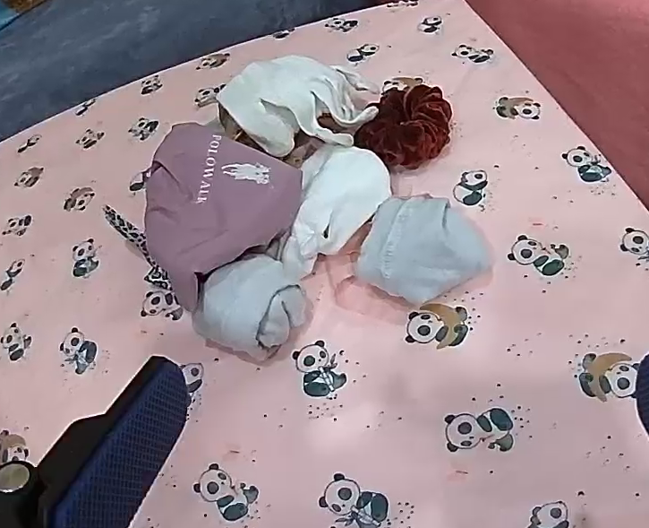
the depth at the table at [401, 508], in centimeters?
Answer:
25.0
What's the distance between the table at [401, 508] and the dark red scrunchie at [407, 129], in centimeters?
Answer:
23.9
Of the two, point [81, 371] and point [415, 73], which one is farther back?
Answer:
point [415, 73]
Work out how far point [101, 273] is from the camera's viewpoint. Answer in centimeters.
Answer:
38.9
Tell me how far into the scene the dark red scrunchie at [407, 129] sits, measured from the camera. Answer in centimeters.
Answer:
36.1
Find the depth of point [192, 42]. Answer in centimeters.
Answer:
68.7
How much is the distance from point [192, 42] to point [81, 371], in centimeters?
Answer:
50.1
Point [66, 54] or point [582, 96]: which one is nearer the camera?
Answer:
point [582, 96]
